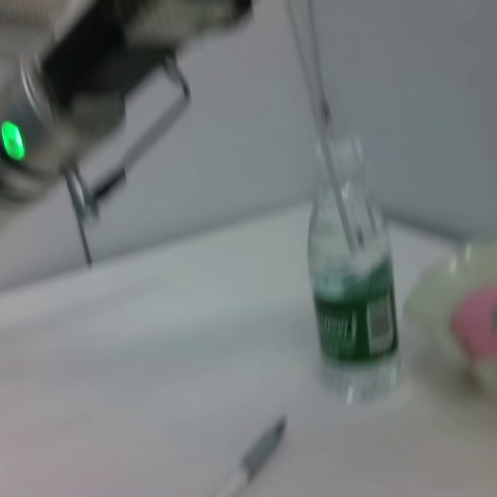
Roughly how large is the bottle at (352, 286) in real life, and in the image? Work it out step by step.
Actual span: about 19.0 cm
Edges: (336, 141), (366, 401)
Span in pixels = sqrt((366 - 336)^2 + (401 - 141)^2) = 262 px
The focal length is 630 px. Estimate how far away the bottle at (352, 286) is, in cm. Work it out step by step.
Distance = focal length * actual span / span in pixels = 630 * 19.0 / 262 = 45.7 cm
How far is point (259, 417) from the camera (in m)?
0.459
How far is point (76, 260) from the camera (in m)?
0.849
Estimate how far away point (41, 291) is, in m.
0.778
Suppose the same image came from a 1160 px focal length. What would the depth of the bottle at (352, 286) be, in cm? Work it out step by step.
Distance = focal length * actual span / span in pixels = 1160 * 19.0 / 262 = 84.1 cm
